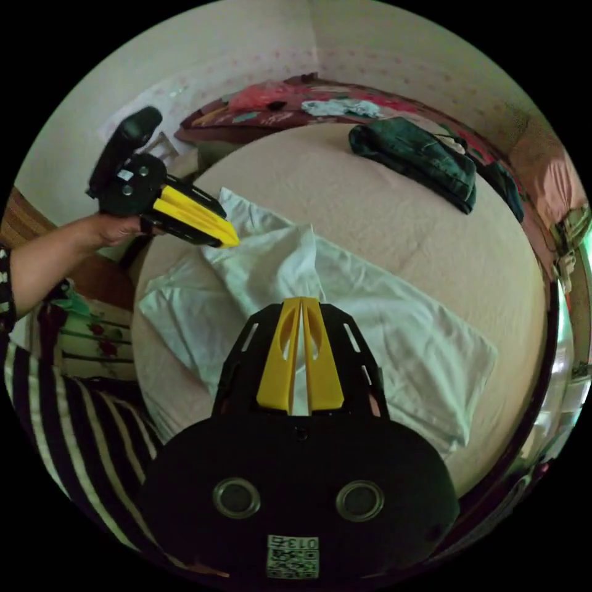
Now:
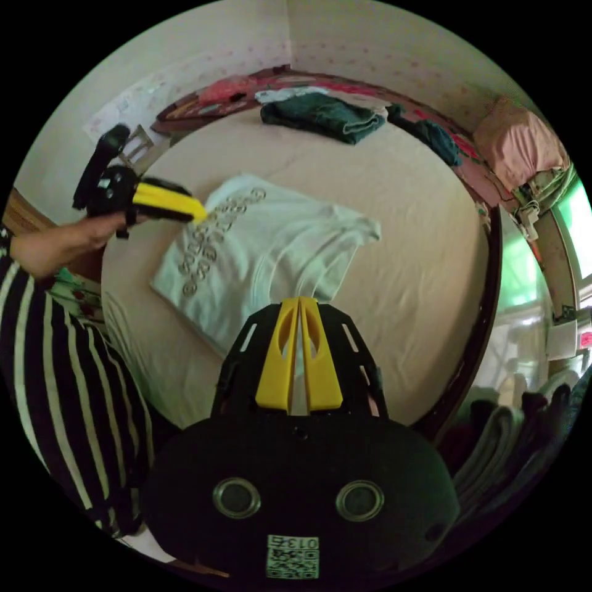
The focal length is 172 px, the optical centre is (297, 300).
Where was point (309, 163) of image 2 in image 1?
[440, 247]
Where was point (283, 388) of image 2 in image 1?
on the gripper
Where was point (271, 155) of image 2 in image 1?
[392, 221]
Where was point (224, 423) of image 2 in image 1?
on the gripper
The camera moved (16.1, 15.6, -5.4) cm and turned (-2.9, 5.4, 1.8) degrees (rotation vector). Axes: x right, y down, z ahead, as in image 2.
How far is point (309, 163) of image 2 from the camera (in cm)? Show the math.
Same point in image 1: (440, 247)
Lens distortion: too large to triangulate
Depth ≈ 25.6 cm
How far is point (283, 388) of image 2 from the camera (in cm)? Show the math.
Same point in image 1: it moves with the camera, so can't triangulate
Depth ≈ 6.3 cm
